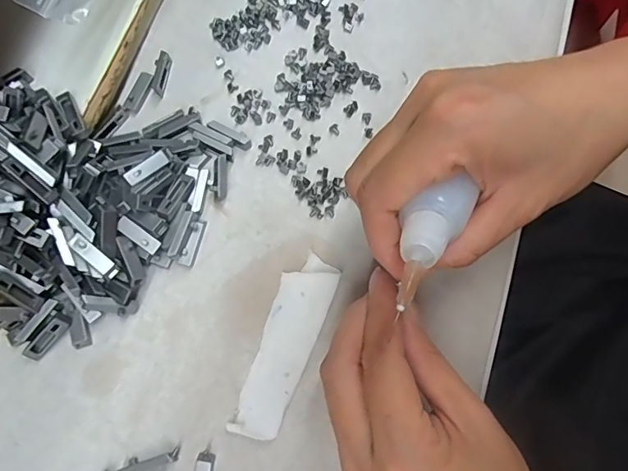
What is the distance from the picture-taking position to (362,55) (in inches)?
10.46

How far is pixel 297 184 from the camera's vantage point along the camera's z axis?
24.7cm

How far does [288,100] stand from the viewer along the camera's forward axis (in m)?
0.259

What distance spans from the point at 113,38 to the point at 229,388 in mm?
188

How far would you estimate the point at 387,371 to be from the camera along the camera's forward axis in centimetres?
16.9

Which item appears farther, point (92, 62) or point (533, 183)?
point (92, 62)

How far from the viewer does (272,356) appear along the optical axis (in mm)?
222

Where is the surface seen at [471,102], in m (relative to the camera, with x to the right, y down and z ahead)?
(0.052, -0.044, 0.155)

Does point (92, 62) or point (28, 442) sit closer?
point (28, 442)

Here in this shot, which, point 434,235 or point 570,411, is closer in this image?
point 434,235

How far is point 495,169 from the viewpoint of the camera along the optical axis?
0.162 m

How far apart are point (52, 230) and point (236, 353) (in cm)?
10.2

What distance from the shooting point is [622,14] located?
38.01 inches

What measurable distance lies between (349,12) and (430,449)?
0.754 feet

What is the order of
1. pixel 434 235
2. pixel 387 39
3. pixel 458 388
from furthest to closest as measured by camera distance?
pixel 387 39
pixel 458 388
pixel 434 235

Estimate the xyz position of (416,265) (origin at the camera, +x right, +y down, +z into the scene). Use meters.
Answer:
(0.033, 0.010, 0.152)

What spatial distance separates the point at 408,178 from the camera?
0.536 feet

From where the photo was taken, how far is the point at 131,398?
8.72 inches

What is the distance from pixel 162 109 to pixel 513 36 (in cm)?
20.0

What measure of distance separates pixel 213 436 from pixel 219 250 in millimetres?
87

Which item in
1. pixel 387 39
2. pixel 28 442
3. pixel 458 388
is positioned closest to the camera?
pixel 458 388

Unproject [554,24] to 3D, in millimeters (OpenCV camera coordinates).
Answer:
(138, -122, 272)

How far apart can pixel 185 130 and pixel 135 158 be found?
2.9 centimetres
